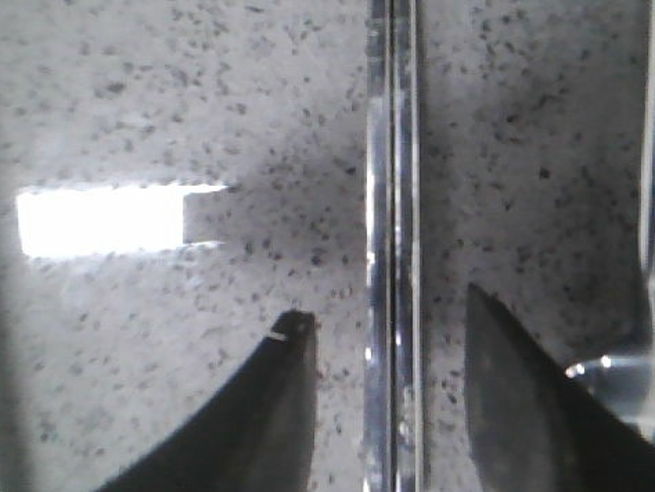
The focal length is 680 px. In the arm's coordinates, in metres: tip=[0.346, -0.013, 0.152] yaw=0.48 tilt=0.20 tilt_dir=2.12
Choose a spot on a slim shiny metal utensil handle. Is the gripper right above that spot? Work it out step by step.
Slim shiny metal utensil handle: at (406, 126)
Where the gripper would land: (399, 282)
Offset right in the image ≈ 0.002 m
Offset up in the image ≈ 0.036 m
Image right, in the arm's axes = (cos(yaw), sin(yaw)) = (cos(0.48), sin(0.48)) = (0.887, 0.462)
Image up, in the arm's axes = (-sin(yaw), cos(yaw)) = (-0.462, 0.887)
Move = offset right × image right + offset up × image up = 0.002 × (0.887, 0.462) + 0.036 × (-0.462, 0.887) = (-0.015, 0.033) m
Target = tip + move = (0.346, -0.013) + (-0.015, 0.033) = (0.331, 0.020) m
Length of the move = √((-0.015)² + 0.033²) = 0.036 m
Lined up (within 0.02 m)? 0.036 ≥ 0.02, so no
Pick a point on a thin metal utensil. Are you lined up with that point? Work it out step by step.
Thin metal utensil: at (650, 381)
Where the gripper would land: (399, 282)
Offset right in the image ≈ 0.059 m
Offset up in the image ≈ -0.025 m
Image right, in the arm's axes = (cos(yaw), sin(yaw)) = (cos(0.48), sin(0.48)) = (0.887, 0.462)
Image up, in the arm's axes = (-sin(yaw), cos(yaw)) = (-0.462, 0.887)
Move = offset right × image right + offset up × image up = 0.059 × (0.887, 0.462) + (-0.025) × (-0.462, 0.887) = (0.064, 0.005) m
Target = tip + move = (0.346, -0.013) + (0.064, 0.005) = (0.410, -0.008) m
Length of the move = √(0.064² + 0.005²) = 0.064 m
Lined up (within 0.02 m)? 0.064 ≥ 0.02, so no
